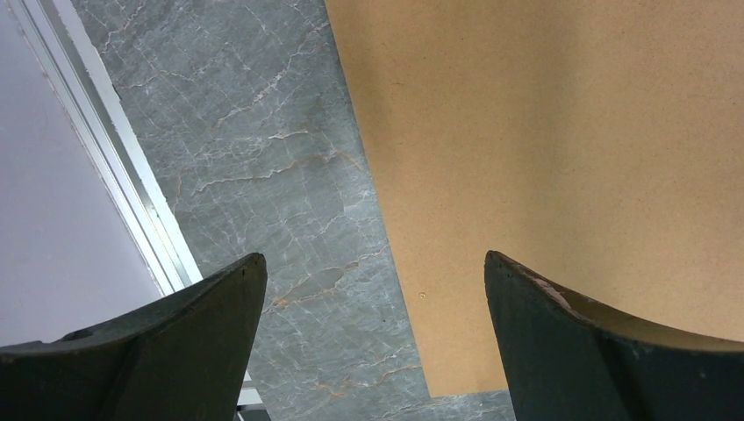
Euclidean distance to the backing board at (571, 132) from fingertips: 5.8 in
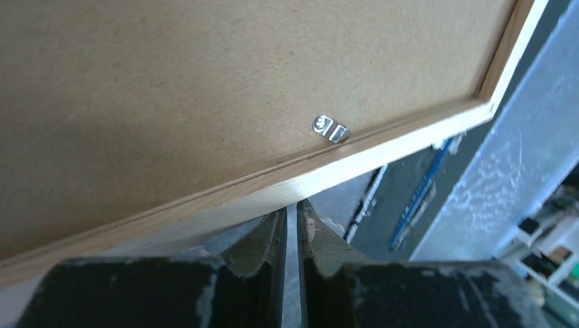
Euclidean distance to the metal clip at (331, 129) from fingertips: 1.7 in
